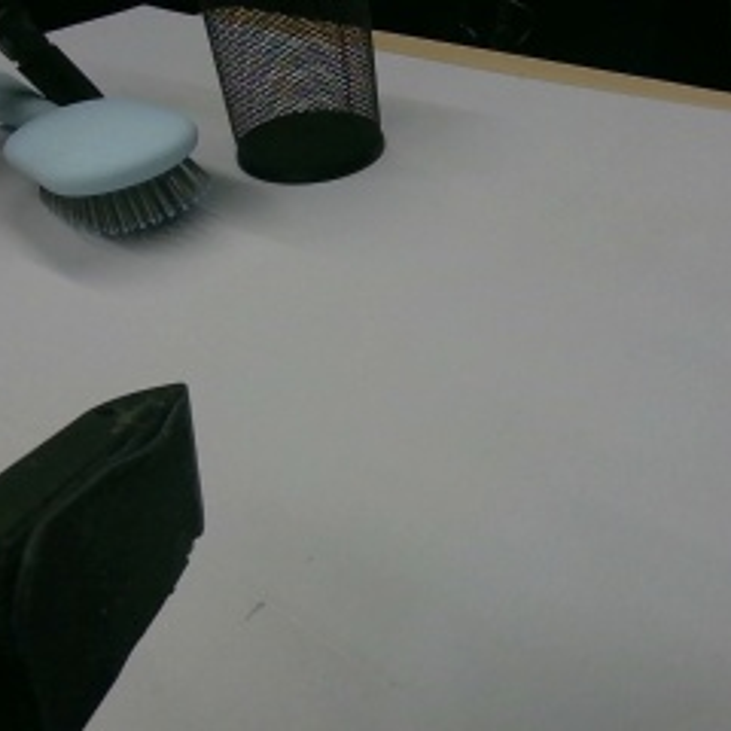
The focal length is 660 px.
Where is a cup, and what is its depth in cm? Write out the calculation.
Pixel: (290, 47)
Opposite edges: (225, 95), (376, 79)
Size in pixels = √((376 − 225)² + (95 − 79)²) = 152 px
True size ≈ 7.6 cm
Distance = focal length × true size ÷ size in pixels = 660 × 7.6 ÷ 152 = 33.0 cm
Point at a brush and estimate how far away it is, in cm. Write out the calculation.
Pixel: (98, 147)
Opposite edges: (70, 224), (97, 99)
Size in pixels = √((97 − 70)² + (224 − 99)²) = 128 px
True size ≈ 6.3 cm
Distance = focal length × true size ÷ size in pixels = 660 × 6.3 ÷ 128 = 32.5 cm
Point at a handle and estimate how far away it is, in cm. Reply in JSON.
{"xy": [10, 102], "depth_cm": 38.3}
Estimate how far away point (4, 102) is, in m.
0.384
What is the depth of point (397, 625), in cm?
16.9
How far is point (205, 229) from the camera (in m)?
0.316
